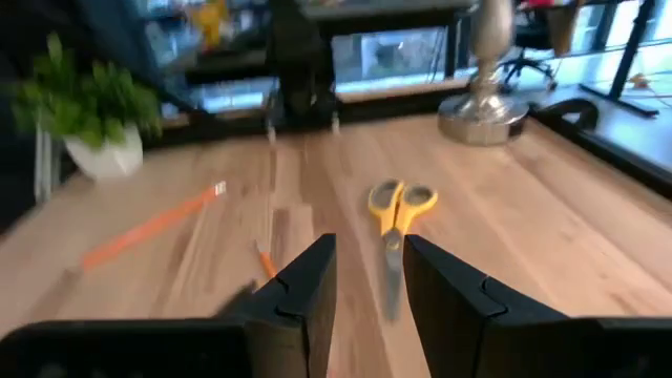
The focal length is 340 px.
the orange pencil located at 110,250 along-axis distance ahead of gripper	9 in
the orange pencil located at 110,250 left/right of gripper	left
